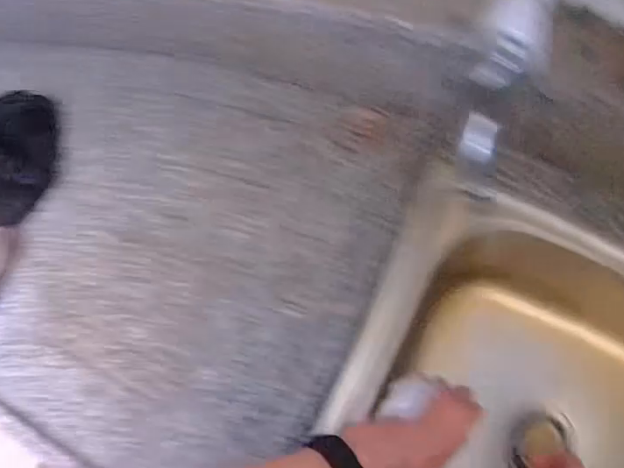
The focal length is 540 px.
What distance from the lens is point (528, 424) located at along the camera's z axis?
0.681m

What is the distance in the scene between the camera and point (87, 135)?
29.69 inches

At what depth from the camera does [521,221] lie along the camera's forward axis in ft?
2.049

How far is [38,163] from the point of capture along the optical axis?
71.4 centimetres

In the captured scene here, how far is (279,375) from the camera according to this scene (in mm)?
576

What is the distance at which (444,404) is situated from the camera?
0.457 m

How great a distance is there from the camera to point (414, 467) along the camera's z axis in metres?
0.413
